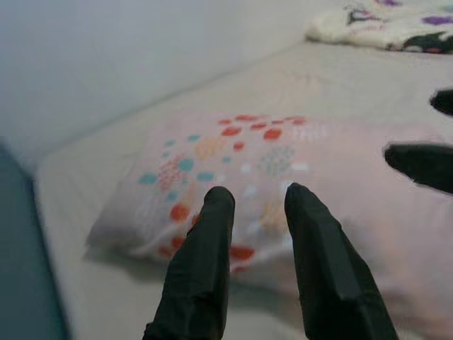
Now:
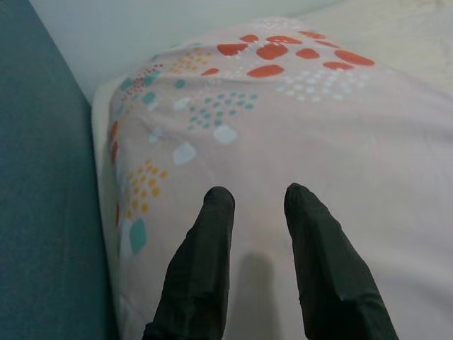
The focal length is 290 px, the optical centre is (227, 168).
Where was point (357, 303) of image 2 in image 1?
on the gripper
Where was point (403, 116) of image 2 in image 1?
hidden
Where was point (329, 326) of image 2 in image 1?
on the gripper
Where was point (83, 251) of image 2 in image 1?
[46, 313]
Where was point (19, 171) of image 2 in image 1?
out of view
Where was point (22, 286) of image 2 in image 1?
out of view
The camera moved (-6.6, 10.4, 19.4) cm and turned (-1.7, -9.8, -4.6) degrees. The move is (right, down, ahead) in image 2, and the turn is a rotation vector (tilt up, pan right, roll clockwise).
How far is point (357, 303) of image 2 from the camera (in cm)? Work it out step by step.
Same point in image 1: it moves with the camera, so can't triangulate
Depth ~ 5.9 cm
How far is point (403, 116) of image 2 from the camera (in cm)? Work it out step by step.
Same point in image 1: hidden, so can't triangulate
Depth ~ 21.6 cm
